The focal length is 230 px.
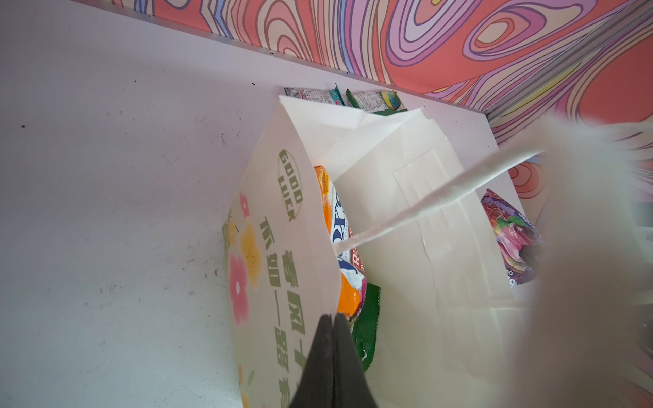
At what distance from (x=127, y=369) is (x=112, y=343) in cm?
3.1

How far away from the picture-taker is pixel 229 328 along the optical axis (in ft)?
0.964

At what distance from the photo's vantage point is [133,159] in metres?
0.316

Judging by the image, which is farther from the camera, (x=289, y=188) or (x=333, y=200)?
(x=333, y=200)

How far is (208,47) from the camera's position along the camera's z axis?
1.410ft

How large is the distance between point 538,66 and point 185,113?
93.7cm

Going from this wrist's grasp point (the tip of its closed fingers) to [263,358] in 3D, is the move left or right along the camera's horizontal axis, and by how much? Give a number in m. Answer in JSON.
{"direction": "left", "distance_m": 0.049}

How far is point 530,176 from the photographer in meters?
0.714

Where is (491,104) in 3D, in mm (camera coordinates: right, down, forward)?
(570, -312, 788)

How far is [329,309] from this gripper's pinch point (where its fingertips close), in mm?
7

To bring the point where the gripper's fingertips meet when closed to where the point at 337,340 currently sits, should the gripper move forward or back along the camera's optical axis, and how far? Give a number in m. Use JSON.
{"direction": "back", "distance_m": 0.017}

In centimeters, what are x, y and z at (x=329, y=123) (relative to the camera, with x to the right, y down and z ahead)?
(0.2, -5.1, 16.0)

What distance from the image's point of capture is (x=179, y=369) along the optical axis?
26.2 cm

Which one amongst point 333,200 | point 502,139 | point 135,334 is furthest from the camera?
point 502,139

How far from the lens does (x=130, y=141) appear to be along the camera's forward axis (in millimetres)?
321

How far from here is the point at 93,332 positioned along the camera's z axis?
246mm

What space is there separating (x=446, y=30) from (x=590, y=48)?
0.408 meters

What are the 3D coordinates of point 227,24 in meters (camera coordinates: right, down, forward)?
(-0.200, -0.330, 0.456)

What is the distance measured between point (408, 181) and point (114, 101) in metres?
0.422

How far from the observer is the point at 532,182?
71.1 cm

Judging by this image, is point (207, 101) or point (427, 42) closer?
point (207, 101)

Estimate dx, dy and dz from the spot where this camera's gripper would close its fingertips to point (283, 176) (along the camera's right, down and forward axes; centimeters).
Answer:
(-2.5, -6.4, 3.7)

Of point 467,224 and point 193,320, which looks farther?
point 193,320

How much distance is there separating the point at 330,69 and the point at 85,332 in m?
0.595

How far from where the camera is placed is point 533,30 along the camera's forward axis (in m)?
0.567

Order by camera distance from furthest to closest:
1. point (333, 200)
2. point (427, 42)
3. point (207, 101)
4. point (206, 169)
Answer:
1. point (427, 42)
2. point (207, 101)
3. point (206, 169)
4. point (333, 200)

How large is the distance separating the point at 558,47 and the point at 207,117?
0.902m
